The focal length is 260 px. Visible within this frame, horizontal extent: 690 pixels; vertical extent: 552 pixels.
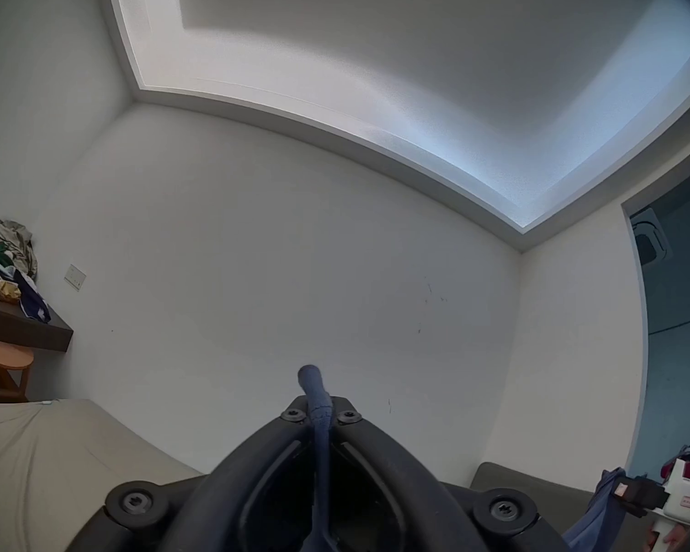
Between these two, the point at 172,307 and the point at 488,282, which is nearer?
the point at 172,307

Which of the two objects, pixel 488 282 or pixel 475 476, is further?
pixel 488 282

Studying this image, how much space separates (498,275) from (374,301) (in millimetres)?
876

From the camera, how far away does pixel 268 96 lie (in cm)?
143.7

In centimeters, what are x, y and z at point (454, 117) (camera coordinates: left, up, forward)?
(-65.7, 92.7, 127.1)

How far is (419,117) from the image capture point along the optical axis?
4.470ft

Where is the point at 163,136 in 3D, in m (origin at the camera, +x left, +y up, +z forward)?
(1.204, 0.963, 1.315)

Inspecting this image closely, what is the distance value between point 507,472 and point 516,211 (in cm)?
162.3

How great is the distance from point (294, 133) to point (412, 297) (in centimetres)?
120.5

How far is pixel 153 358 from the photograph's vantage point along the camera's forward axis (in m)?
0.928

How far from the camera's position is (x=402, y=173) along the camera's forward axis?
1.484 metres

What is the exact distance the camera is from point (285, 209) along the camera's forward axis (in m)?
1.309

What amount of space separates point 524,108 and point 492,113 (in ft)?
0.628

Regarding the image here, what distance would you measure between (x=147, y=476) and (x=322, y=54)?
2198mm

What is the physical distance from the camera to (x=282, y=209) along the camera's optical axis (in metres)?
1.305

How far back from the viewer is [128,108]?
53.03 inches

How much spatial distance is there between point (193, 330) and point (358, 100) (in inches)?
62.31

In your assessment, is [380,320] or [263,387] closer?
[263,387]

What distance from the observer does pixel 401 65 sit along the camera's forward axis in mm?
1095

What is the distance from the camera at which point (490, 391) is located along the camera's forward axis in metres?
1.218

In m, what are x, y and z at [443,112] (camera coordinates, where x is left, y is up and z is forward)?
(-0.589, 0.952, 1.265)
